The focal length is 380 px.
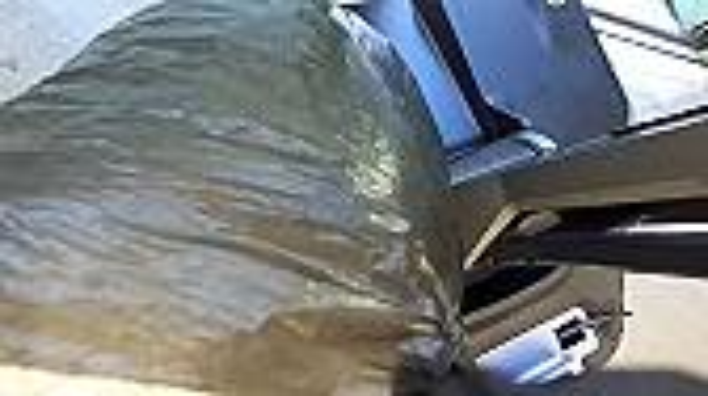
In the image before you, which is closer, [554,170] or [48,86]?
[48,86]

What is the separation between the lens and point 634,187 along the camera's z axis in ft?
0.613

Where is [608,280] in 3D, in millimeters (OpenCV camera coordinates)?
(333, 108, 498)

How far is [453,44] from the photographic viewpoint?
1.746 feet

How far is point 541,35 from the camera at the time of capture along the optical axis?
0.557 m

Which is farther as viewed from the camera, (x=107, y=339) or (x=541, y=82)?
(x=541, y=82)

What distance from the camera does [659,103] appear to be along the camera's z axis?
3.358 feet

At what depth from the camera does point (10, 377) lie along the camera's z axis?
9.9 centimetres

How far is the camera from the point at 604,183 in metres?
0.201

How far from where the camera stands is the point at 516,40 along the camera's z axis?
54.5 cm

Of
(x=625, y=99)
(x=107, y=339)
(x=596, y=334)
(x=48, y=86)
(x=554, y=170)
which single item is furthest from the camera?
(x=625, y=99)

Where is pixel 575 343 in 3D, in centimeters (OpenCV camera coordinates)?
(27.3, 18.0, 47.1)

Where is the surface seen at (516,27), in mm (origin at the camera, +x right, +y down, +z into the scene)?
(233, -246, 549)

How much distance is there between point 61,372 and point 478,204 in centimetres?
26.0

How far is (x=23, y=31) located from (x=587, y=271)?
0.955 meters

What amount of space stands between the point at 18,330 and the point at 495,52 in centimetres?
57.0

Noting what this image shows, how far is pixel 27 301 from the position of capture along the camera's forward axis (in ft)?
0.338

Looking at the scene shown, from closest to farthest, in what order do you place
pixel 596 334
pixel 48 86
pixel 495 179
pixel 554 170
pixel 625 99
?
pixel 48 86 → pixel 554 170 → pixel 495 179 → pixel 596 334 → pixel 625 99

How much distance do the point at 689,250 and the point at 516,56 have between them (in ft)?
1.406

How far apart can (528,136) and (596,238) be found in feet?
0.707

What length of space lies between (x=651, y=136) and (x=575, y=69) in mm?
464

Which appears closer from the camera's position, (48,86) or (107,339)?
(107,339)

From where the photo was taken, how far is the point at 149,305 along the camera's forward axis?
0.111 metres
